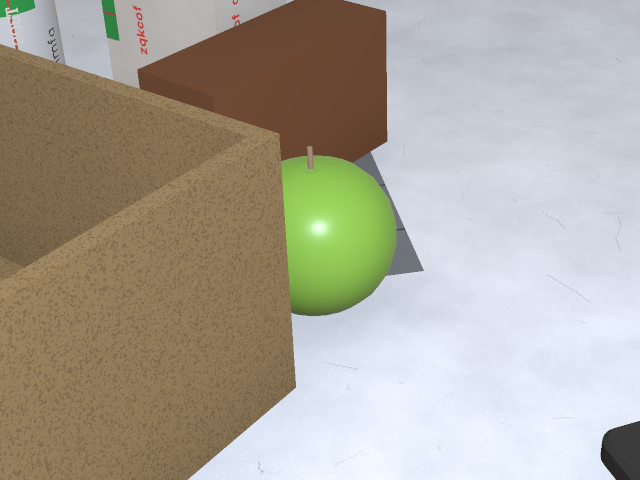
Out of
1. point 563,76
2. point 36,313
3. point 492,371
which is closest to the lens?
point 36,313

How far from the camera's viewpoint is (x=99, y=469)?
381 mm

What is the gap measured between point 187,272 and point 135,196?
0.293 feet

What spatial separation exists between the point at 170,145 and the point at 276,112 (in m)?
0.142

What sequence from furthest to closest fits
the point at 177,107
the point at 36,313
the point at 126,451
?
the point at 177,107, the point at 126,451, the point at 36,313

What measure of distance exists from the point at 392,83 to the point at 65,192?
293mm

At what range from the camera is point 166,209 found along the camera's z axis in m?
0.368

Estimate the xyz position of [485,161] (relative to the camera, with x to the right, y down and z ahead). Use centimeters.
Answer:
(9.4, -4.5, 63.2)

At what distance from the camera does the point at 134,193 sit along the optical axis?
1.525 feet

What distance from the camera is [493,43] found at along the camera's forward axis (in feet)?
2.551

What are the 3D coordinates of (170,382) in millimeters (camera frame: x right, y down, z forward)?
(-54, 51, 398)

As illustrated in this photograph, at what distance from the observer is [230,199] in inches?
15.52

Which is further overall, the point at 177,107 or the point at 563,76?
the point at 563,76

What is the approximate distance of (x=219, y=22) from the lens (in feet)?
1.990

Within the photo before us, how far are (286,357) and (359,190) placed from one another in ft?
0.265

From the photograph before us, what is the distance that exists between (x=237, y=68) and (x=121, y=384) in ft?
0.738

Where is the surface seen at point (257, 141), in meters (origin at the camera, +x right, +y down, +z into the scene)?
(-0.023, -0.036, 0.401)

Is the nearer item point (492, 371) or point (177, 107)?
point (177, 107)

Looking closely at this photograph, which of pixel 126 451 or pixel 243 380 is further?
pixel 243 380

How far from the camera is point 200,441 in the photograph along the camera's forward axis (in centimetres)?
42.5

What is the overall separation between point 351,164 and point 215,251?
12.2cm

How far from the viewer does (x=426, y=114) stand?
68.7 centimetres

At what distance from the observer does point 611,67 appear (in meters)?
0.735
